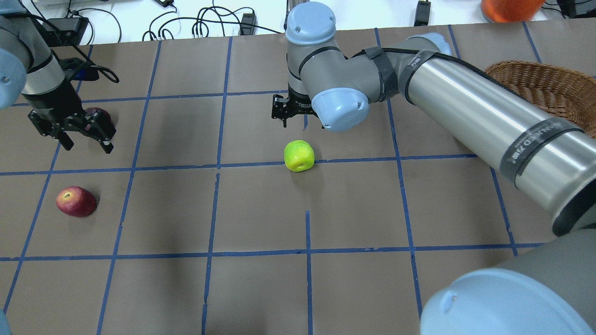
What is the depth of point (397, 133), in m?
0.906
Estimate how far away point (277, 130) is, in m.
0.932
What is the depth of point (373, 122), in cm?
92.4
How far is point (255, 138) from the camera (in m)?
0.919
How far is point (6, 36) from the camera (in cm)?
45.0
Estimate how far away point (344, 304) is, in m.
0.731
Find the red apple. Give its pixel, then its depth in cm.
(73, 201), 80.2 cm
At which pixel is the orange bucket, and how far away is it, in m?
(505, 11), 1.088 m
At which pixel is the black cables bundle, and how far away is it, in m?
(199, 23), 1.189 m
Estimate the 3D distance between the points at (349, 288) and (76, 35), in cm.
131.7
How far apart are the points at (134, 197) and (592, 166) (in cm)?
91.3
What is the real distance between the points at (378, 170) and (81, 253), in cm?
78.3
